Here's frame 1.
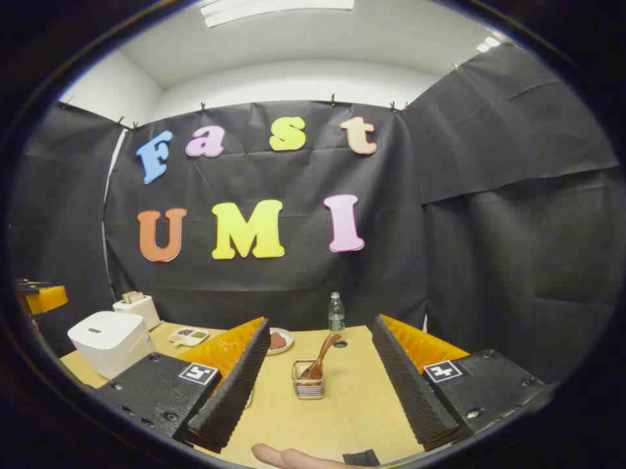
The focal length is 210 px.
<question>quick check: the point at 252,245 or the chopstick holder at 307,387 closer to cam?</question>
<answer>The chopstick holder at 307,387 is closest.</answer>
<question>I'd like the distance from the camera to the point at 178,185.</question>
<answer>The point at 178,185 sits about 96.6 cm away.</answer>
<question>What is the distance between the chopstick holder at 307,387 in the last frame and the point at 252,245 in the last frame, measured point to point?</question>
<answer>Best guess: 76.1 cm.</answer>
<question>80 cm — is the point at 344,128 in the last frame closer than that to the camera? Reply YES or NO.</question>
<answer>NO.</answer>
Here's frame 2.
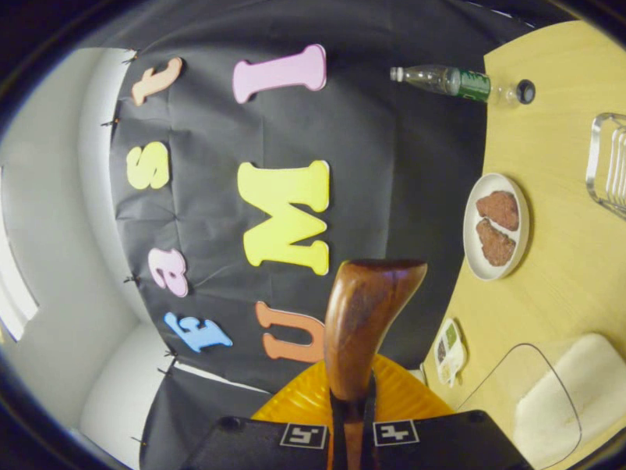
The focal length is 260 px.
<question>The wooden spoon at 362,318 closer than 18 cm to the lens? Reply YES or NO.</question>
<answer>YES.</answer>
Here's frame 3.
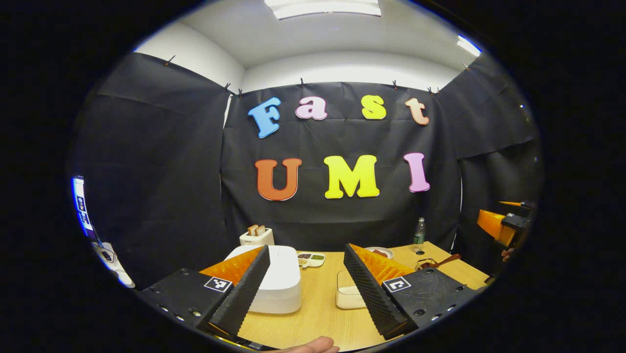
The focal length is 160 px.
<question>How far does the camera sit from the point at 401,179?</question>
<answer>92.9 cm from the camera.</answer>
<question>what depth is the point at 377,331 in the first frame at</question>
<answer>It's about 13.8 cm away.</answer>
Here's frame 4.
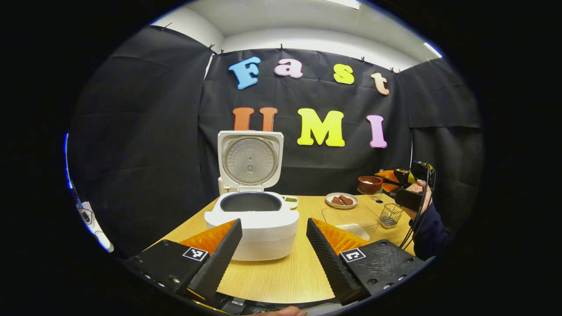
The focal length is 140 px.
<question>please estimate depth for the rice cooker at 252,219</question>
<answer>The depth is 25.9 cm.</answer>
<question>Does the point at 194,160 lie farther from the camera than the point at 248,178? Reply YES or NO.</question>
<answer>YES.</answer>
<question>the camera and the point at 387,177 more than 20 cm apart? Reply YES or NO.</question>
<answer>YES.</answer>
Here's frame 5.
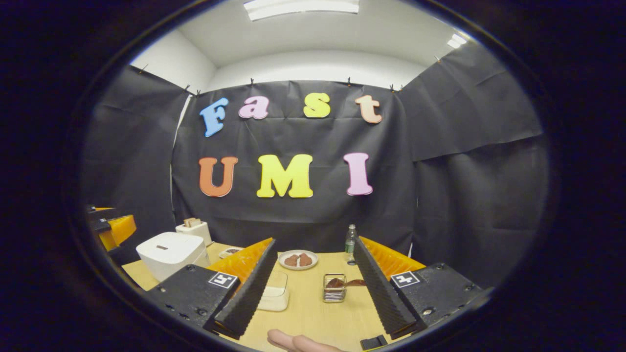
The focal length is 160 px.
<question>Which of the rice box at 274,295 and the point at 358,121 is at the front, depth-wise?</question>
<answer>Pretty sure it's the rice box at 274,295.</answer>
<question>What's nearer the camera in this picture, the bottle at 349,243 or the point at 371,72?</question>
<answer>The nearer one is the bottle at 349,243.</answer>
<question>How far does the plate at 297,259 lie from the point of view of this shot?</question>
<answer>I'd say 71.7 cm.</answer>
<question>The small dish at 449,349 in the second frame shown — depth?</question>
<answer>It's about 53.2 cm away.</answer>
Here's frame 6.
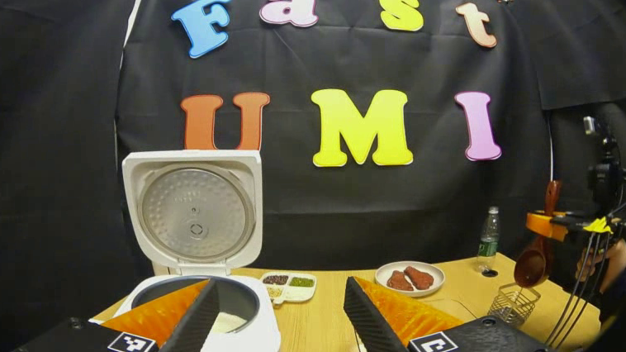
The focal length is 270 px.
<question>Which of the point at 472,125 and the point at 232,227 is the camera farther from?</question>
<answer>The point at 472,125 is more distant.</answer>
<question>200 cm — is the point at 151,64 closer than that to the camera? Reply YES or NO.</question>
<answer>YES.</answer>
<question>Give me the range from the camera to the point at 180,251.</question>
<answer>The point at 180,251 sits about 41.4 cm away.</answer>
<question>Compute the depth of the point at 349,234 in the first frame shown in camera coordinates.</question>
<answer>Its depth is about 103.9 cm.</answer>
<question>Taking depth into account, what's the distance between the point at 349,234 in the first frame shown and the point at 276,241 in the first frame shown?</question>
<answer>36.4 cm or so.</answer>
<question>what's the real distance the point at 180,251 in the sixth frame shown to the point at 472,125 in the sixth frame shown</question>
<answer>Around 105.3 cm.</answer>
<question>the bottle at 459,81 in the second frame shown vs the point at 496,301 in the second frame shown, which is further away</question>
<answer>The point at 496,301 in the second frame shown, it's more distant.</answer>
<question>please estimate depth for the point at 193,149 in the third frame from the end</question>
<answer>I'd estimate 89.7 cm.</answer>
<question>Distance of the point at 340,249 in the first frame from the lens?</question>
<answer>The camera is 103.0 cm from the point at 340,249 in the first frame.</answer>
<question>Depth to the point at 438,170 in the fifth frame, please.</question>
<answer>The camera is 77.4 cm from the point at 438,170 in the fifth frame.</answer>
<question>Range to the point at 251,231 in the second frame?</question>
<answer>Somewhere near 79.9 cm.</answer>
